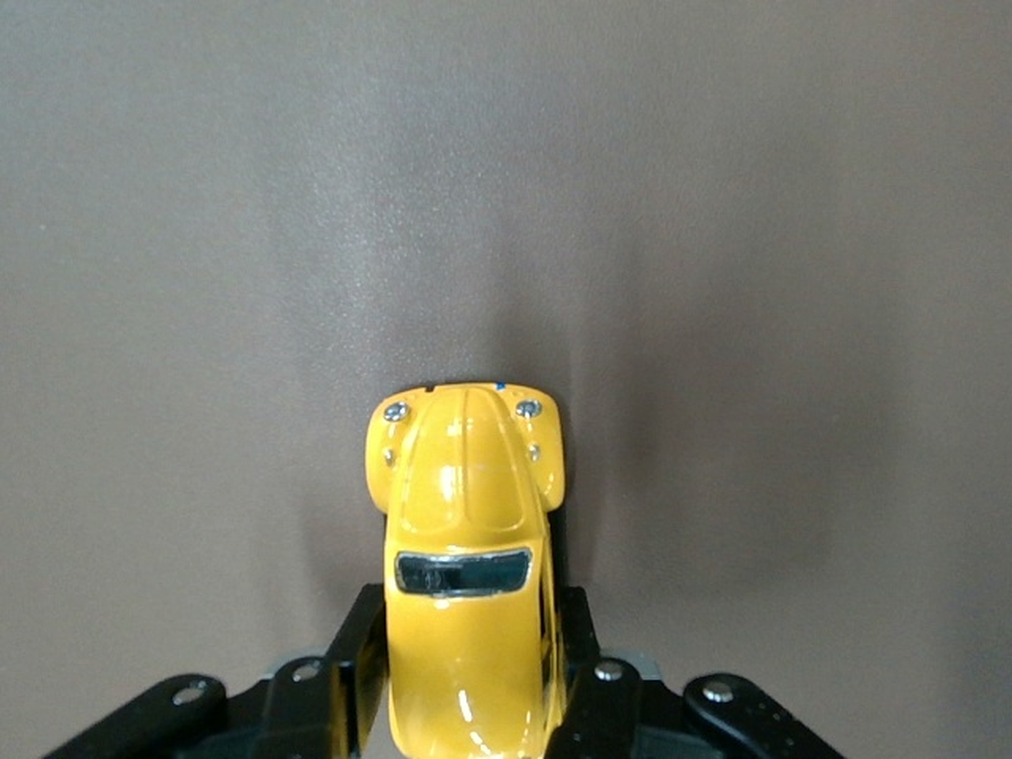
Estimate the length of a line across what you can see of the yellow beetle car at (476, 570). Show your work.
True span ≈ 3.7 cm
Opposite edges: (385, 571), (553, 570)
Span in pixels = √((553 - 385)² + (571 - 570)²) = 168 px
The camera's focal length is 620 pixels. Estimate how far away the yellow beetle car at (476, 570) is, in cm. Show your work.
Distance from the camera = focal length · true span / span in pixels = 620 · 3.7 / 168 = 13.7 cm
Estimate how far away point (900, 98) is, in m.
0.141
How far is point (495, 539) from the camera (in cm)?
13.2
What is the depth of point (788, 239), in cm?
14.6
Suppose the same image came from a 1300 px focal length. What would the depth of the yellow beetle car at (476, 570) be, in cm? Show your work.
Distance from the camera = focal length · true span / span in pixels = 1300 · 3.7 / 168 = 28.6 cm
